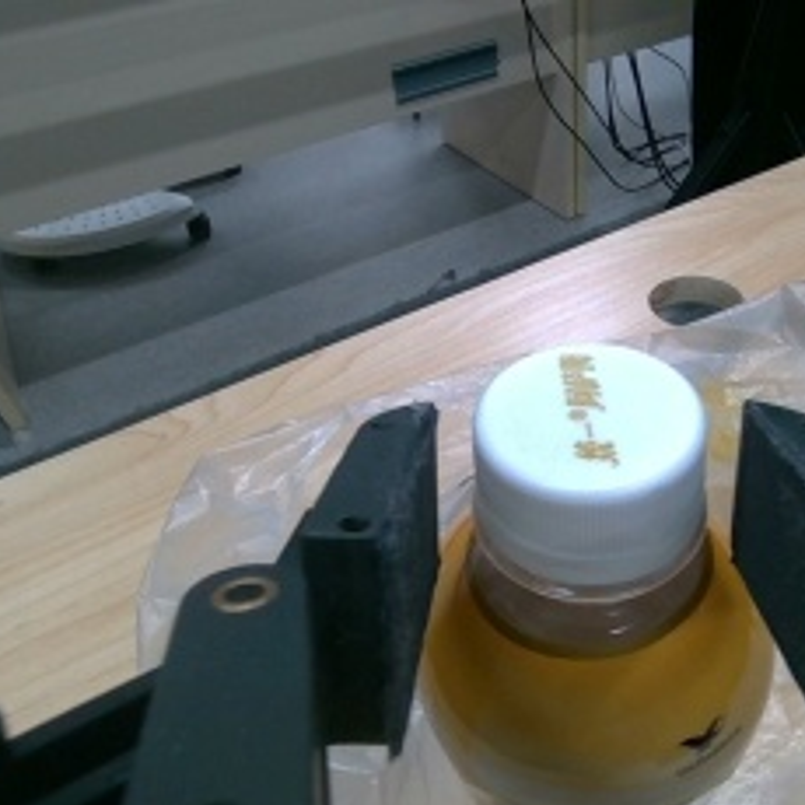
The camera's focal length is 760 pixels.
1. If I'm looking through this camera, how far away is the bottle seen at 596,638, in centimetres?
8.4 centimetres.
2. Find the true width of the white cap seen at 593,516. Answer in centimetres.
2.3 centimetres.
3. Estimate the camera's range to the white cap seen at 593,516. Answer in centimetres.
7.4 centimetres.
